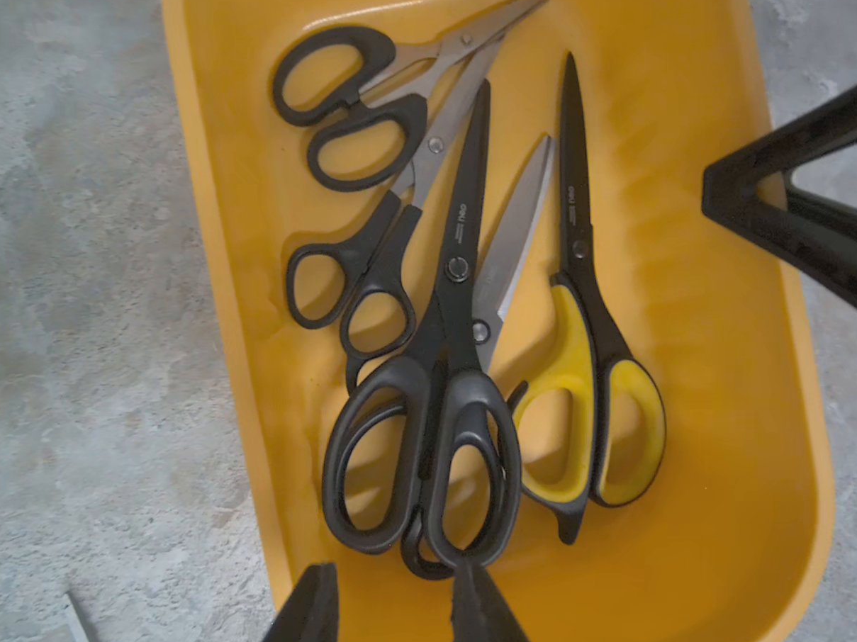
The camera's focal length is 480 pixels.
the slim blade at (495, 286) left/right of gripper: right
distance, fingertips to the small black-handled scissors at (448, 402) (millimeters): 72
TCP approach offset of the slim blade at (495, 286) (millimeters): 106
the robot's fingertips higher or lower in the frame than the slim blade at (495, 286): lower
